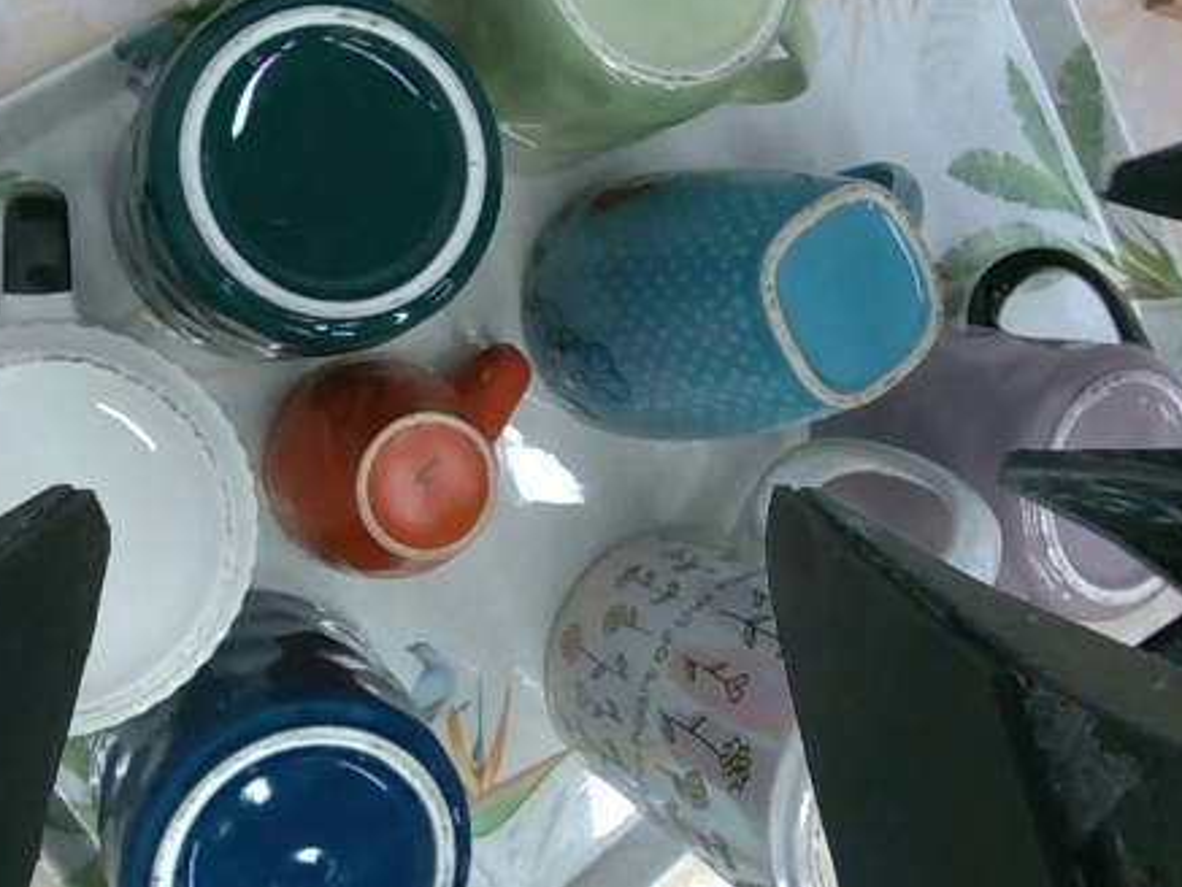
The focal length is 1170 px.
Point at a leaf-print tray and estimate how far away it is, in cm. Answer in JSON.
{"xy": [956, 90], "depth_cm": 42.6}
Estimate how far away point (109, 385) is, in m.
0.232
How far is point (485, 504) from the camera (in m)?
0.304
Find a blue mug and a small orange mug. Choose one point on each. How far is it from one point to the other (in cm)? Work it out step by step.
Blue mug: pixel (734, 298), depth: about 28.3 cm
Small orange mug: pixel (382, 461), depth: about 29.4 cm
Gap in the image plane: about 9.4 cm
Depth gap = 29.4 - 28.3 = 1.1 cm
Straight-line distance = sqrt(gap in the image plane^2 + depth gap^2) = sqrt(9.4^2 + 1.1^2) = 9.5 cm
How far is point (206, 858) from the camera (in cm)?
25.3
